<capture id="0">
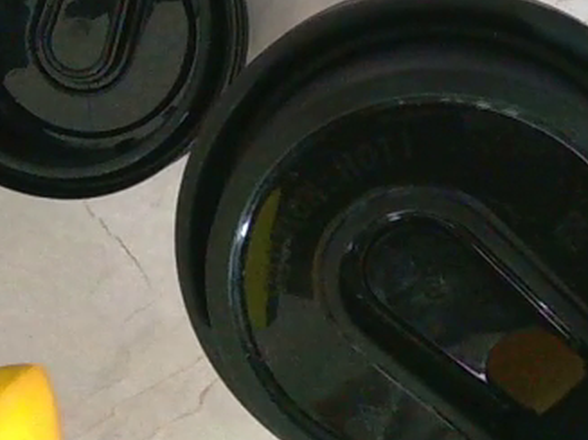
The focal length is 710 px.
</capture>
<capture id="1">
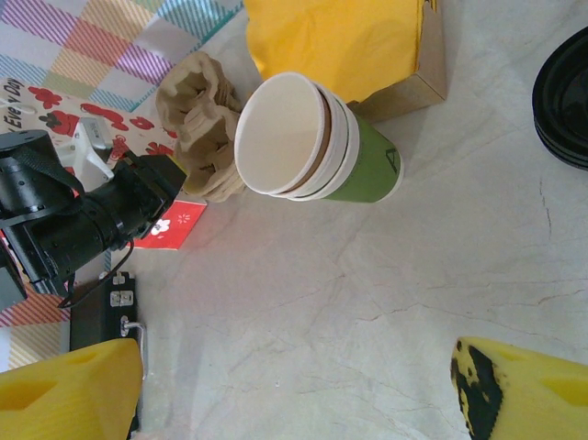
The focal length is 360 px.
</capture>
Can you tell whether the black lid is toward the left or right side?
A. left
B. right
B
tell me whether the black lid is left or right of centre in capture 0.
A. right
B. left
B
